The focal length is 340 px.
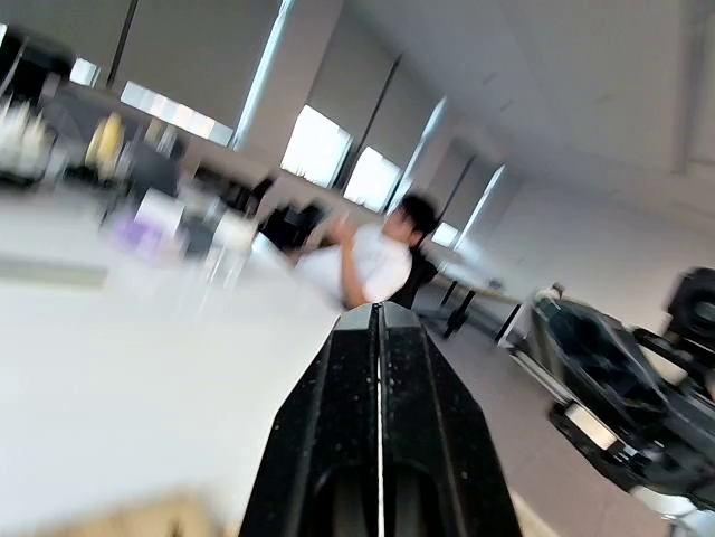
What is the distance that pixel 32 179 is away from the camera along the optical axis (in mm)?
777

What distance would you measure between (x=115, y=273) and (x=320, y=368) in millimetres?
721

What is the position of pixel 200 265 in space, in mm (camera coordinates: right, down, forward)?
(-412, -60, 830)

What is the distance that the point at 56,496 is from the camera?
284mm

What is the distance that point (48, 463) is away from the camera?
0.994 ft

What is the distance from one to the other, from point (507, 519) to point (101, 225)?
98.0 centimetres

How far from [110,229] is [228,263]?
0.890 ft

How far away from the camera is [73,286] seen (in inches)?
21.02

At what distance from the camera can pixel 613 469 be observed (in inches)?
6.64

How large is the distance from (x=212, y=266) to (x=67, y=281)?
28.3 cm

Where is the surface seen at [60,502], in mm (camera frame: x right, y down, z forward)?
(-259, 179, 280)

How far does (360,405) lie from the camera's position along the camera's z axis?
0.060 metres

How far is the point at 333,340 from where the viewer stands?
73mm

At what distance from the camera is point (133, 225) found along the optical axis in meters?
0.746

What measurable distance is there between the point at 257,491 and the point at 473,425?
0.036 metres

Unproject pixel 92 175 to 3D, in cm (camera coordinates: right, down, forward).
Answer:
(-76.9, -32.0, 94.3)

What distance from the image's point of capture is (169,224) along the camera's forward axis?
2.481 ft

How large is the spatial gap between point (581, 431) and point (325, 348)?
0.166 metres
